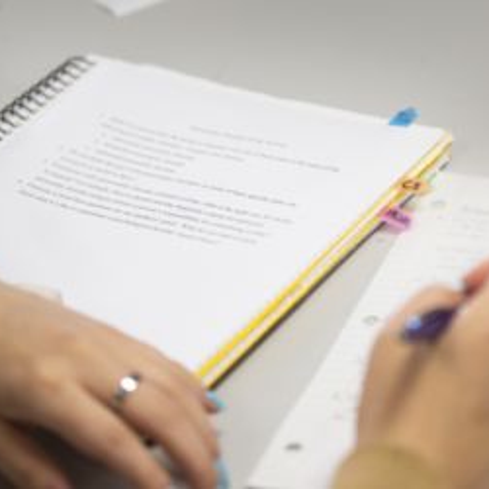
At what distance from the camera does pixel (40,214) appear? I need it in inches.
32.5
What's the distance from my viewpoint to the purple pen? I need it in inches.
24.2
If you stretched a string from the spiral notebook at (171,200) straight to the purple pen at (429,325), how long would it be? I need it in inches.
9.8
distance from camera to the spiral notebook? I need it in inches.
32.4
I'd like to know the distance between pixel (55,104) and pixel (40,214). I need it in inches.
4.7
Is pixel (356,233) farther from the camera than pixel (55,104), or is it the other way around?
pixel (55,104)
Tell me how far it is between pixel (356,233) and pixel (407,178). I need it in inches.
2.1
